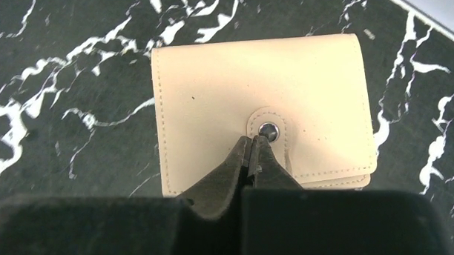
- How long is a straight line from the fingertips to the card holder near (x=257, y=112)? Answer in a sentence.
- From the end effector fingertips to the card holder near (x=257, y=112) it is 14 mm.
